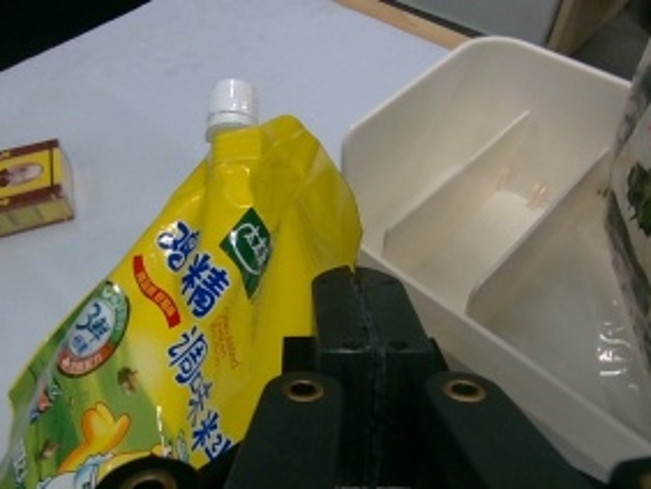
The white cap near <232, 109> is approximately 1.9 cm in width.
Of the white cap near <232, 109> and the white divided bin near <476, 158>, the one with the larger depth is the white divided bin.
